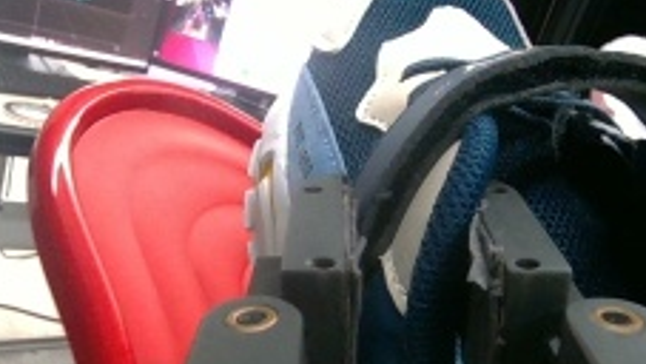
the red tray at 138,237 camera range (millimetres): 246
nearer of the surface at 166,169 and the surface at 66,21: surface at 166,169
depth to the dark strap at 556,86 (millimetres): 102
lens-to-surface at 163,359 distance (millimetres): 216
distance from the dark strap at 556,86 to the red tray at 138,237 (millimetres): 185
